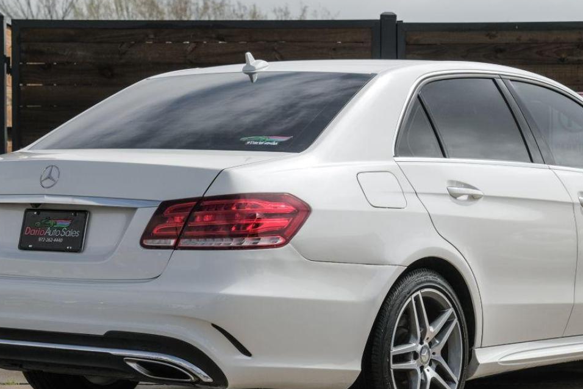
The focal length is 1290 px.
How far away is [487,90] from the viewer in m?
5.87

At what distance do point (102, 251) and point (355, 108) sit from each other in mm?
1202

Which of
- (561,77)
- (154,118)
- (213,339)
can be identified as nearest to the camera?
(213,339)

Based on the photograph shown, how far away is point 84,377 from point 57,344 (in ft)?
4.76

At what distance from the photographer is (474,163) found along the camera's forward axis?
5484mm

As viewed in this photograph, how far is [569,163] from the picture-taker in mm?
6064

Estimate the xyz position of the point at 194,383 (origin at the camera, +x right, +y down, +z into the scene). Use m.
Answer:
(-0.34, 0.66, 4.55)

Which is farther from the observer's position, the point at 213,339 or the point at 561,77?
the point at 561,77

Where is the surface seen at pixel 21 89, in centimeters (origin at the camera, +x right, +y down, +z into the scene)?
(-196, -76, 954)

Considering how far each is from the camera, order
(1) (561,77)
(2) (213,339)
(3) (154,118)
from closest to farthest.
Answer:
(2) (213,339) < (3) (154,118) < (1) (561,77)

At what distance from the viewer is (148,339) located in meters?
4.49

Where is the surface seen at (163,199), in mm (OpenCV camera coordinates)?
(-447, 18, 4554)

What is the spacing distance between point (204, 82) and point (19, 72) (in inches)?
162

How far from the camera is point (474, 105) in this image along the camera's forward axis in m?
5.74

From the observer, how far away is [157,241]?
4526mm

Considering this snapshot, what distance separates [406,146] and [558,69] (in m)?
4.54

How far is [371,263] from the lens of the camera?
4.81 meters

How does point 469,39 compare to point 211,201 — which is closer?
point 211,201

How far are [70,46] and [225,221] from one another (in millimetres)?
5379

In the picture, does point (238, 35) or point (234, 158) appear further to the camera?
point (238, 35)

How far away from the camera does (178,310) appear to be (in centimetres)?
444

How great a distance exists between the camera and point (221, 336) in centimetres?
448

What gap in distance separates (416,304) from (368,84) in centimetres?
94
